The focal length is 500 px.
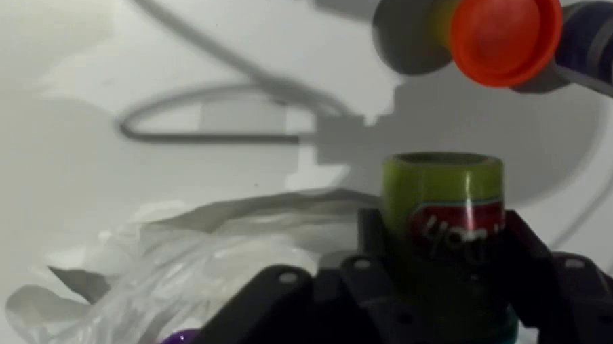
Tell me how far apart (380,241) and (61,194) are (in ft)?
0.67

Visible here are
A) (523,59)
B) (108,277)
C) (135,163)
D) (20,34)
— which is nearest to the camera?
(523,59)

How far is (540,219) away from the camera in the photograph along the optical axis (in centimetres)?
32.5

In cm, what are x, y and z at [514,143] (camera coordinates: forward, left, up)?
(29.8, -12.9, 1.7)

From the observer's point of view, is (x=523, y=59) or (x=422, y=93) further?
(x=422, y=93)

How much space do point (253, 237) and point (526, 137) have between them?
17.6cm

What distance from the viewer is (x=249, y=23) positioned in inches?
9.87

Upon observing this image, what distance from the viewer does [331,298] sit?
119mm

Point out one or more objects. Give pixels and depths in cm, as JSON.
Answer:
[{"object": "small green can", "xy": [455, 179], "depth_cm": 14.3}]

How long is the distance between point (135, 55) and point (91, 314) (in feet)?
0.42

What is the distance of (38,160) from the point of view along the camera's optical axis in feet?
0.88

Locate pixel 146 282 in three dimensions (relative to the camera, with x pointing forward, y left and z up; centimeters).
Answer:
(25.1, 7.8, -5.4)

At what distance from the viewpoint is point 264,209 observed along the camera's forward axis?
295mm

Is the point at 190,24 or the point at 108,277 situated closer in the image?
the point at 190,24

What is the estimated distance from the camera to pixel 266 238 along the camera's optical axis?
26.2cm

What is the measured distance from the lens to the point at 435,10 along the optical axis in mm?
246

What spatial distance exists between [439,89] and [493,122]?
42 millimetres

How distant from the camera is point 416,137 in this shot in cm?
28.8
